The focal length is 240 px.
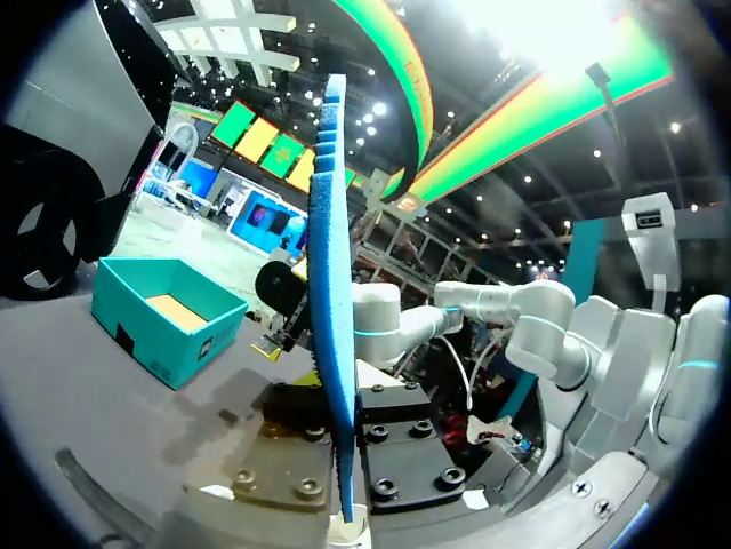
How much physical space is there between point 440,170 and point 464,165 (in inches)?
28.04

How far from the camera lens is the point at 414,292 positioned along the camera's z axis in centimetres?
261.2

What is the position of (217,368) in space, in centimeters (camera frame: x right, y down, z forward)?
(-34.5, 23.3, 49.1)

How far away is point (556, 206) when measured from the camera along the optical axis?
13.512ft

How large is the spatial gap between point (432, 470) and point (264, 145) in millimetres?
7069

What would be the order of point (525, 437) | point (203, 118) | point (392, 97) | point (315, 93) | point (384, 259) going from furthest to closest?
point (203, 118) > point (315, 93) > point (392, 97) > point (384, 259) > point (525, 437)

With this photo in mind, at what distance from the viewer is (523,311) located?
15.96 inches

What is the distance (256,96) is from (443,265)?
6.714m

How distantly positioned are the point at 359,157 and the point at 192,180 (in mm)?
4869

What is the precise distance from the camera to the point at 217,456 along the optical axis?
0.835 ft

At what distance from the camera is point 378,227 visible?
96.08 inches

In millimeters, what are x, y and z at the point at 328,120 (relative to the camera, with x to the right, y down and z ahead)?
(-9, -47, 63)

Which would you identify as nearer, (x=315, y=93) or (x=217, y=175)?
(x=315, y=93)

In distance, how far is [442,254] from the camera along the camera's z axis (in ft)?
8.341

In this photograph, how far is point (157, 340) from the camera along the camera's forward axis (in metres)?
0.315

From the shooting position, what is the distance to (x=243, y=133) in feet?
17.144

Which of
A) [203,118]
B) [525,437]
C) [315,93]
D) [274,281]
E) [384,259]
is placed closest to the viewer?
[274,281]

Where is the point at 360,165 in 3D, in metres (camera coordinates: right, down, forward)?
(0.074, -3.172, 6.585)

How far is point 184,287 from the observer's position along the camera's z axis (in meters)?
0.642

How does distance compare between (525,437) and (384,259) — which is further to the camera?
(384,259)

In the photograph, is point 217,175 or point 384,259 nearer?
point 384,259

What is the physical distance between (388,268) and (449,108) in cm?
393.8

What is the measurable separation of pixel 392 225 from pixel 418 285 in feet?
2.244
